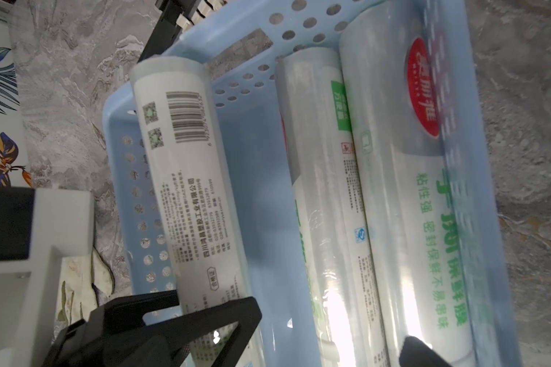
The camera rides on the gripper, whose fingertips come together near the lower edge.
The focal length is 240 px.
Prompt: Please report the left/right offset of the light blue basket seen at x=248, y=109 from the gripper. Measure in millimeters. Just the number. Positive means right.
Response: -41

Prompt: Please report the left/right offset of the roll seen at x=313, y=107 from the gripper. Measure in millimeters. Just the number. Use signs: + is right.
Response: 15

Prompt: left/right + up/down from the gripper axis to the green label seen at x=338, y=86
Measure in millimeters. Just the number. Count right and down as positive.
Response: (31, -86)

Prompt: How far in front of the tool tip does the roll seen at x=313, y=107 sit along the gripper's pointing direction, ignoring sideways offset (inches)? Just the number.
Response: 4.4

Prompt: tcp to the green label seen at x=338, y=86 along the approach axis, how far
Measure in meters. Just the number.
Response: 0.117

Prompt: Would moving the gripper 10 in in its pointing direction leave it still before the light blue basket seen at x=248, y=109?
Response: no

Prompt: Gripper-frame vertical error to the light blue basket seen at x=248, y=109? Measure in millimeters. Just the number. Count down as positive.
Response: -67

